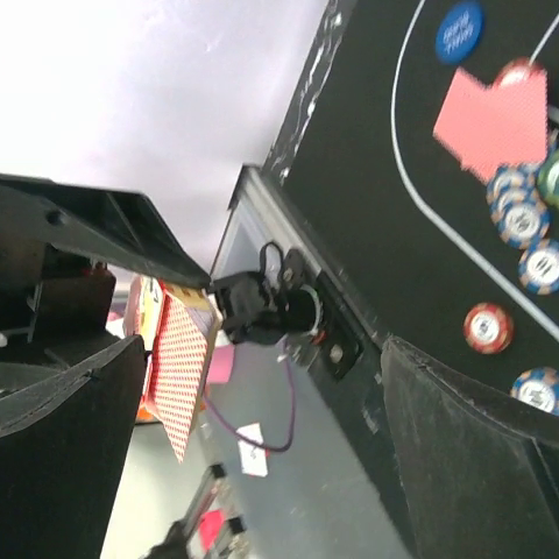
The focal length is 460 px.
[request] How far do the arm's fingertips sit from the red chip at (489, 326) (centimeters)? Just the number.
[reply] 30.5
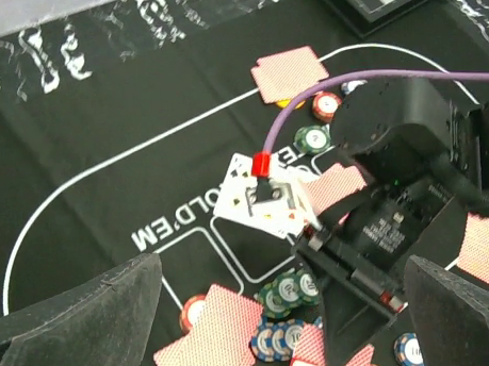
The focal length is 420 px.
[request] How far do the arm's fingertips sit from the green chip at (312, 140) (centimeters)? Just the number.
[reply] 41.4
